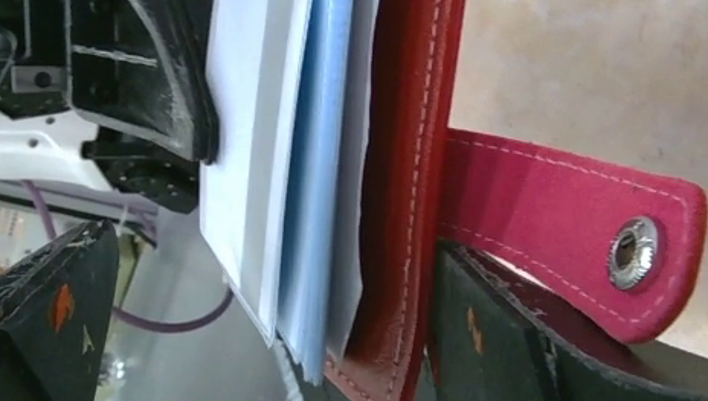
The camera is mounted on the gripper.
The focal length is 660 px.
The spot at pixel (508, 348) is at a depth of 9.1 centimeters.
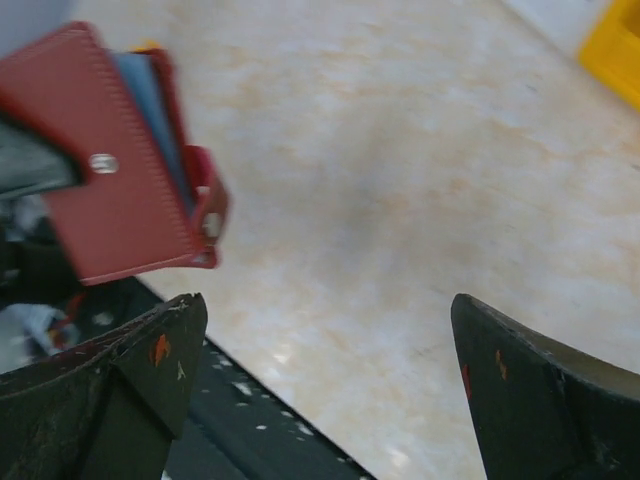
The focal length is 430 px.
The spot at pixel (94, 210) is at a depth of 20.1 centimeters.
